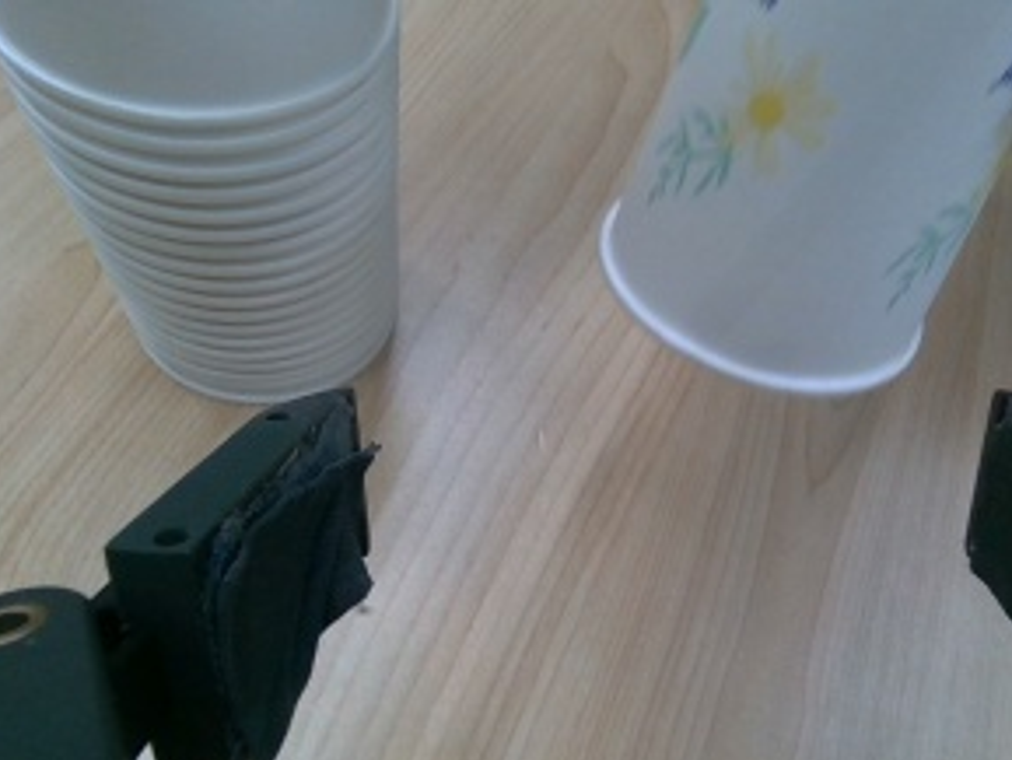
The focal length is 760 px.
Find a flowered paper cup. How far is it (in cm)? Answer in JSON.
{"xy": [835, 124], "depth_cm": 11.5}
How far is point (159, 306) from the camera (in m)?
0.172
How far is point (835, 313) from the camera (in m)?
0.134
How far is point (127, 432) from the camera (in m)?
0.194
